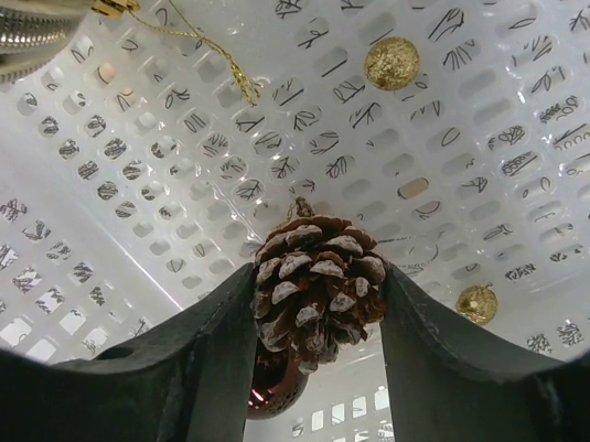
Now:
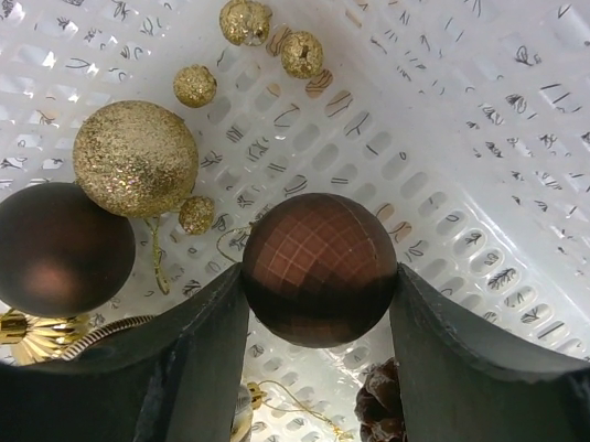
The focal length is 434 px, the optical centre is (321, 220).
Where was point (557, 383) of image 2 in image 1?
on the gripper
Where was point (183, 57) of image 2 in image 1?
out of view
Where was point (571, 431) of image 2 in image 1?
on the gripper
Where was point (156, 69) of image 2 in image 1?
out of view
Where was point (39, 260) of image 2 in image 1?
out of view
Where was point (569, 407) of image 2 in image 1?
on the gripper
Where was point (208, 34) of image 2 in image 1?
out of view
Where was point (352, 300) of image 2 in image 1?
moved
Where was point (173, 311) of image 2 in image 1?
on the gripper
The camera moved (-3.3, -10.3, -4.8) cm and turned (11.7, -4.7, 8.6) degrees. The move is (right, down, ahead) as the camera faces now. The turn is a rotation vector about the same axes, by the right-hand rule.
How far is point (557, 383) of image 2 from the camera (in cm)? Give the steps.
In image 1: it moves with the camera, so can't triangulate
Depth by eye ≈ 4.2 cm
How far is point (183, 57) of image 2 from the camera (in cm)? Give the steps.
In image 1: out of view, so can't triangulate
Depth by eye ≈ 14.8 cm
